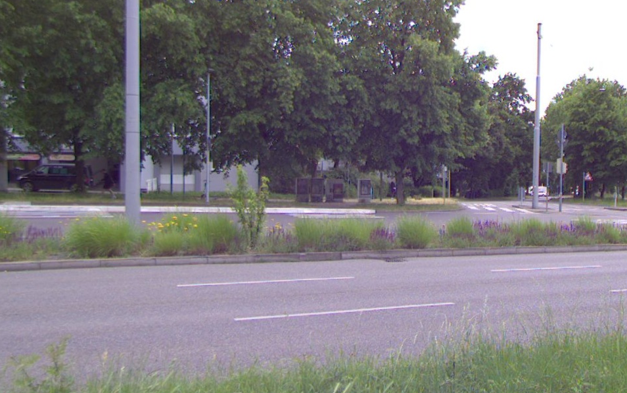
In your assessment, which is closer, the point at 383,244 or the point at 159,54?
the point at 383,244

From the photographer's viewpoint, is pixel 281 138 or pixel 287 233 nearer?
pixel 287 233

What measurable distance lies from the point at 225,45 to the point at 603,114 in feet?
134

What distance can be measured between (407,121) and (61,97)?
16.5 meters

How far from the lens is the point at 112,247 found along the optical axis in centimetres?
1366

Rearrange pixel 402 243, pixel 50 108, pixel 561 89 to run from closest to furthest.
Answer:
pixel 402 243 < pixel 50 108 < pixel 561 89

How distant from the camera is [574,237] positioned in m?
17.9

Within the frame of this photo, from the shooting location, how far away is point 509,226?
17.5m

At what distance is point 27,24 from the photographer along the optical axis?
28.7 m

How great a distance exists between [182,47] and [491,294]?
24.9m

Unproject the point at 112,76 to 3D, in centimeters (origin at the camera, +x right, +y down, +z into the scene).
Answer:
(-899, -524, 3095)

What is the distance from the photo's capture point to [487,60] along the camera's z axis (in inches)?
1378

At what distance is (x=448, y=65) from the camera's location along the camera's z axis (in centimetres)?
3112

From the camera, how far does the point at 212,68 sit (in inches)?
1265

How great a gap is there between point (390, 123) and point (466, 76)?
4.82 meters

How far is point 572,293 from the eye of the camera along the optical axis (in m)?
9.12

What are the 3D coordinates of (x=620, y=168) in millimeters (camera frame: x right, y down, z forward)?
(29149, -2510, 58330)

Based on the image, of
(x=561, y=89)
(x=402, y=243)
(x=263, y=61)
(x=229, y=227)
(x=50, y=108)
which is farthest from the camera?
(x=561, y=89)

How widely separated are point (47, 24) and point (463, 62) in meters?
20.2

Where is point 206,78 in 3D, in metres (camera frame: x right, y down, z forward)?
(-5.03, -5.49, 32.35)

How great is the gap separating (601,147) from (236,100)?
4677 centimetres

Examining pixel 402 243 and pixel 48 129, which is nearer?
pixel 402 243

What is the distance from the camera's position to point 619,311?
7.66 m
